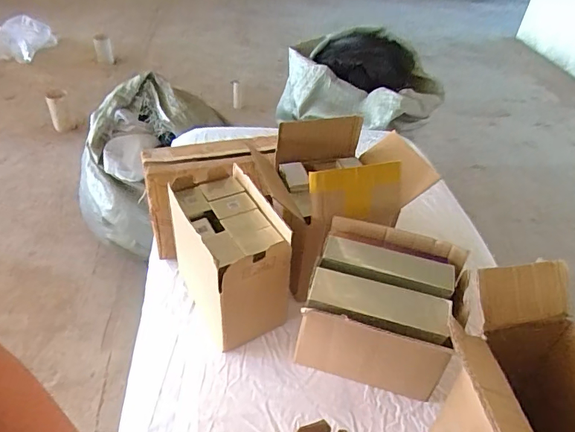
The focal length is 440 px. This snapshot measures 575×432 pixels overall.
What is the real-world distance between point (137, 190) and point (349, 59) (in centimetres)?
103.1

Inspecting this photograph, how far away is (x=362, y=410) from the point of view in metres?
0.72

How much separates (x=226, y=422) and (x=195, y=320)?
21.0cm

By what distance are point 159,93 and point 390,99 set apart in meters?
0.78

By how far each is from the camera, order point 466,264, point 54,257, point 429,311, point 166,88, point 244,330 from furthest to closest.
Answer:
point 54,257
point 166,88
point 244,330
point 466,264
point 429,311

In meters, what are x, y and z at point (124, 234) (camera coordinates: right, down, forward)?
(-0.535, 0.062, 1.467)

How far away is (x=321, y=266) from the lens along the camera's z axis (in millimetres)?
648

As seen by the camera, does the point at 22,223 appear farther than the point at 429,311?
Yes

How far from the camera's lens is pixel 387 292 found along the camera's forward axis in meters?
0.62

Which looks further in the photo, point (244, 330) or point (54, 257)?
point (54, 257)

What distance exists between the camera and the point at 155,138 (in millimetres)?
1431

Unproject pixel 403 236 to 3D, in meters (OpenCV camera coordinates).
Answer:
(0.189, 0.033, 0.719)

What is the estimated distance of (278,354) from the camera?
0.77m

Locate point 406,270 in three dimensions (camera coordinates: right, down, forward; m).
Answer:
(0.172, 0.078, 0.638)

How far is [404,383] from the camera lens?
28.40 inches

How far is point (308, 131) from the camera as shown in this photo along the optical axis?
2.927ft

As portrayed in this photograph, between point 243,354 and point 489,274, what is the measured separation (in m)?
0.44

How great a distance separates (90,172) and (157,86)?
0.37 m

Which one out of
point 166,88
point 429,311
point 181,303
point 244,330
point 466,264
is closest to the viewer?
point 429,311

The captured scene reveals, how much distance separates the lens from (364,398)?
28.82 inches

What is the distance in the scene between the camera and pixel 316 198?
0.76 m

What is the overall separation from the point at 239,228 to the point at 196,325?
8.47 inches

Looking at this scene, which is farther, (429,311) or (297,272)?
(297,272)
